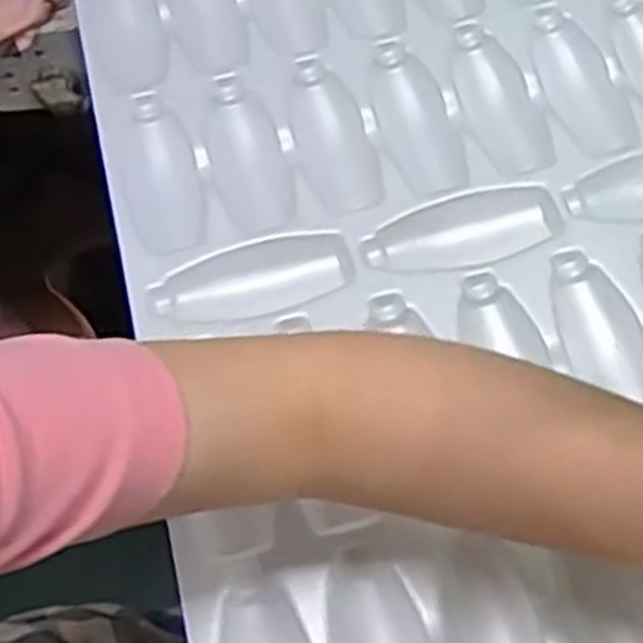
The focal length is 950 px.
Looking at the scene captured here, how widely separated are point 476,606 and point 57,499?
232mm

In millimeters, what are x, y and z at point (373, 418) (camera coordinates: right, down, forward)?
(17, 32, 323)

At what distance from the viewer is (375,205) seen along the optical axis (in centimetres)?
53.4

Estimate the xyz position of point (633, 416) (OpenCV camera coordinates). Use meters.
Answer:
(0.099, 0.030, 0.310)

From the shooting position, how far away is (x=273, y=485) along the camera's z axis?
33.0cm

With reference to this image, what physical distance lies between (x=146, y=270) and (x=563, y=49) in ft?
0.942

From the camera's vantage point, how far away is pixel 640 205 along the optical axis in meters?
0.532

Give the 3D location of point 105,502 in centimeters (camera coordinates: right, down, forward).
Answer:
(-6.4, 5.3, 28.5)

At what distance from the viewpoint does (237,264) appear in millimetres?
521

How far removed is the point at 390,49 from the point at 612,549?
0.365 meters

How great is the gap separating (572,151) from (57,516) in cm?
37.9

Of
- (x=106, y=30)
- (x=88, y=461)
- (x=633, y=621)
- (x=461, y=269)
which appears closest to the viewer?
(x=88, y=461)

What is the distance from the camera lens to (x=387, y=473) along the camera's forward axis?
329 millimetres

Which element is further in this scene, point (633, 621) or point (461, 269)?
point (461, 269)

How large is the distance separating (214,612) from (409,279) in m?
0.195

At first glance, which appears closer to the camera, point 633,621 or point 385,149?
point 633,621

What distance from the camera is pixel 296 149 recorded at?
549mm

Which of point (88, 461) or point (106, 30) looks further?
point (106, 30)

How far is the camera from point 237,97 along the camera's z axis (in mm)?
573

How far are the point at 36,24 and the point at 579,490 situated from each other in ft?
1.765

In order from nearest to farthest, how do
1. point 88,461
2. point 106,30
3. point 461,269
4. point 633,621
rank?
point 88,461, point 633,621, point 461,269, point 106,30

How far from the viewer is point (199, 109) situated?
0.567 meters

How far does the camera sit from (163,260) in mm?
517
